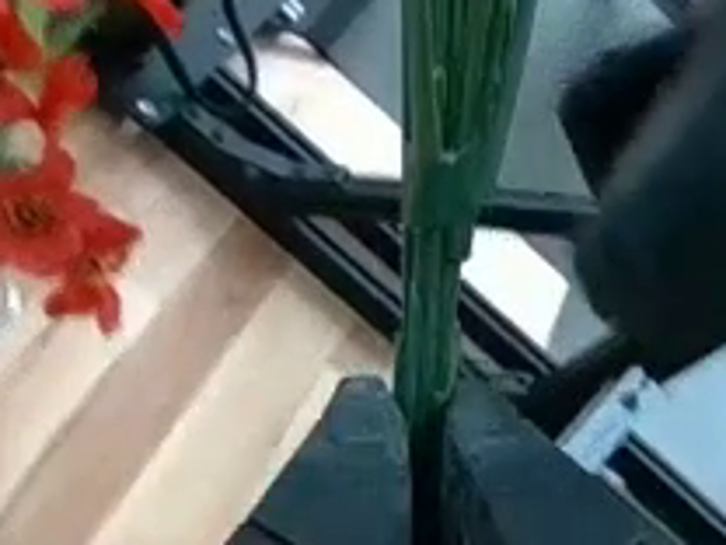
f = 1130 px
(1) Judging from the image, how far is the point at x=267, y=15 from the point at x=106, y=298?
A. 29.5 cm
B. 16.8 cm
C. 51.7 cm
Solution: C.
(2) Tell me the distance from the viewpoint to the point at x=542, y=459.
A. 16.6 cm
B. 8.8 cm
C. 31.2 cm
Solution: B.
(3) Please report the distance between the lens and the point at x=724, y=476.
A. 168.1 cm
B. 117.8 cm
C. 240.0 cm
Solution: C.
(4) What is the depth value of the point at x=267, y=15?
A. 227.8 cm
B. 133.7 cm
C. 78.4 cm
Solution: C.
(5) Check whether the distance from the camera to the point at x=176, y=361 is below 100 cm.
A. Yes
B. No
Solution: A.
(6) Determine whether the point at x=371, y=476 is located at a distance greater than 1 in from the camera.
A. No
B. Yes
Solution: B.
